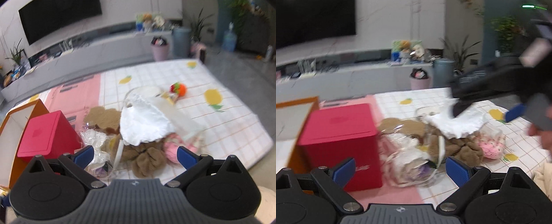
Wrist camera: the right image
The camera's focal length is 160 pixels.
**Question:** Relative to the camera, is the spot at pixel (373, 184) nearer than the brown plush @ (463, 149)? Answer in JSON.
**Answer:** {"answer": true}

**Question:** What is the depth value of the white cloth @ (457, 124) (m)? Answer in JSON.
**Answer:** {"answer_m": 0.357}

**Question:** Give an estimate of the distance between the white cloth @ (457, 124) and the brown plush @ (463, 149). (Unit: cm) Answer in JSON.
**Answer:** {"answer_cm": 6.4}

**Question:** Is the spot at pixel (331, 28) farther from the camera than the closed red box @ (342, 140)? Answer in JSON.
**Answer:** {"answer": true}

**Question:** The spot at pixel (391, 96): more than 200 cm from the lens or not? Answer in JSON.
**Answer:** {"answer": false}

